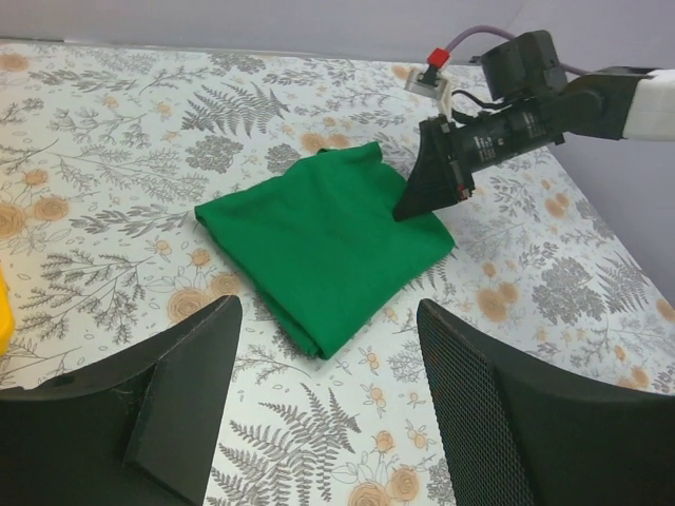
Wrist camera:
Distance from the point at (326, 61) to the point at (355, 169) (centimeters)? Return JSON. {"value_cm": 25.2}
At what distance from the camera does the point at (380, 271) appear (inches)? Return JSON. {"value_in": 18.2}
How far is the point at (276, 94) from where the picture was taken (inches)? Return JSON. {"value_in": 22.9}
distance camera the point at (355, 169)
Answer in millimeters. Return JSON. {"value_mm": 528}
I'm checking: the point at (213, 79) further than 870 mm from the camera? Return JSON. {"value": false}
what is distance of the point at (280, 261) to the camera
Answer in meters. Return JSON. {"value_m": 0.418}
